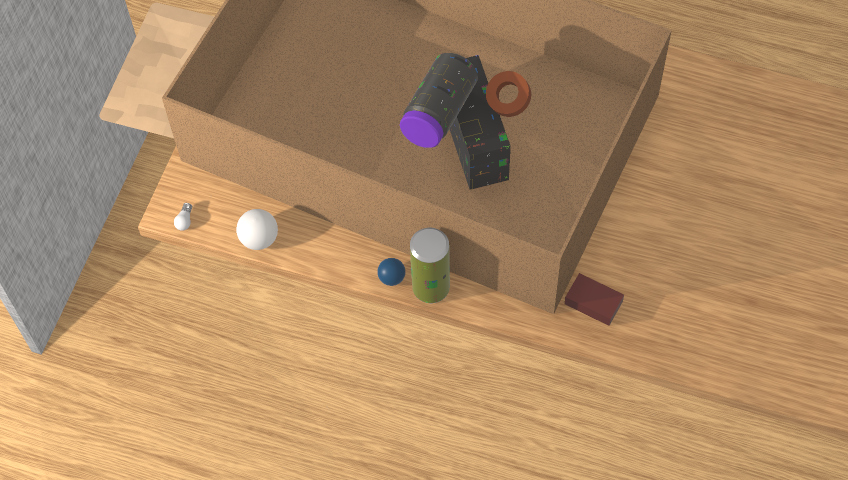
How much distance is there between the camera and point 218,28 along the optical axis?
2.273 metres

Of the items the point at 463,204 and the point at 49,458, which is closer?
the point at 463,204

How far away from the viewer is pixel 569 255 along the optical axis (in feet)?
6.990

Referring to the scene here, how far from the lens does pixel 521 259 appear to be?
2114 millimetres

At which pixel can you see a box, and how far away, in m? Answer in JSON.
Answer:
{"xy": [481, 137], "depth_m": 2.233}

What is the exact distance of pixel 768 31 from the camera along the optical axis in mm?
3225

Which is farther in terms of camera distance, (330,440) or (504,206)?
(330,440)

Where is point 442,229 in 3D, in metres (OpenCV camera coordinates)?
(0.025, -0.014, 2.144)

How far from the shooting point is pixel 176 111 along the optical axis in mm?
2207

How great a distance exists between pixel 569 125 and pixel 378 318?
2.402 ft

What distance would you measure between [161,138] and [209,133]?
943 millimetres

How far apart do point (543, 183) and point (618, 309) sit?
226mm

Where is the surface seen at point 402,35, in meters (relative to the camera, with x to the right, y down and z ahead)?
(-0.033, -0.315, 2.436)

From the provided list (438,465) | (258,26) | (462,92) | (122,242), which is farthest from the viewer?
(122,242)

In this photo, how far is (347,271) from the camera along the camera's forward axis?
225.0 centimetres

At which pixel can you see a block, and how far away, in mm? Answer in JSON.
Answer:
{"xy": [594, 299], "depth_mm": 2196}

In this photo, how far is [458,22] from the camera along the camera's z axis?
2.445 m

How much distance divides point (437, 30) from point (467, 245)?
0.440 meters

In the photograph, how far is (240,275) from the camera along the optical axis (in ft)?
9.805
